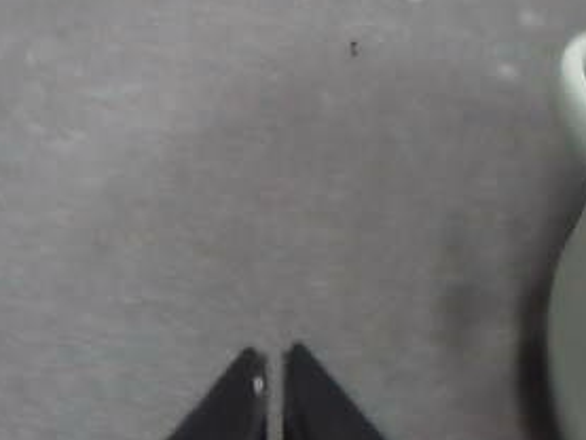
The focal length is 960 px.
The estimated depth of the spot at pixel (288, 34) from the camera is 18.8 in.
The distance from the camera to the spot at pixel (227, 422) comes out to 4.2 in.
A string stretched from the spot at pixel (400, 193) to the spot at pixel (288, 34) would measure 5.3 in.
The distance from the camera to the spot at pixel (544, 174) comes out to 16.2 in.
Between the spot at pixel (254, 428) and the spot at pixel (400, 193), the one lying at greater depth is the spot at pixel (400, 193).
The spot at pixel (318, 221) sits 14.1 in from the camera.
